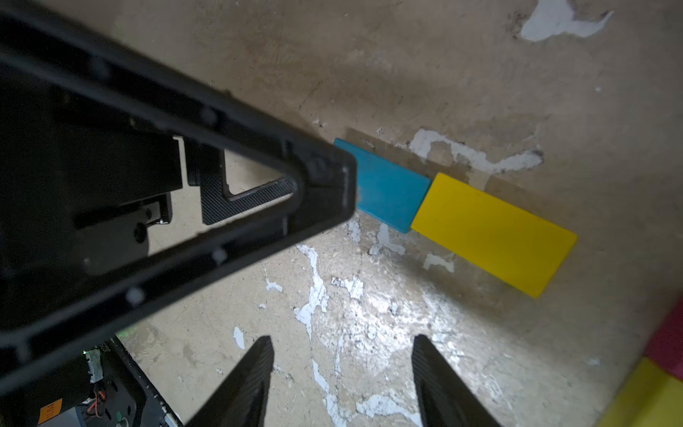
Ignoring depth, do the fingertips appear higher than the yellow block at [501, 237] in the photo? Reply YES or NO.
NO.
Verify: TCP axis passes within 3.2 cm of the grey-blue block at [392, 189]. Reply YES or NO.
NO.
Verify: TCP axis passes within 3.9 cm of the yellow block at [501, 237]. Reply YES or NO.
NO.
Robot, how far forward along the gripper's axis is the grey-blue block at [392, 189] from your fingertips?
5.8 cm.
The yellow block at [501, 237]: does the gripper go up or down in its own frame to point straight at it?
Up.
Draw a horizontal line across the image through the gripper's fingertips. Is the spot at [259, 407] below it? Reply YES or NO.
YES.
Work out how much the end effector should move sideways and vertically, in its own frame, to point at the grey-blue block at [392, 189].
2.7 cm to the right, 4.1 cm up.
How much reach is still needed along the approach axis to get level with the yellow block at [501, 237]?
3.0 cm.
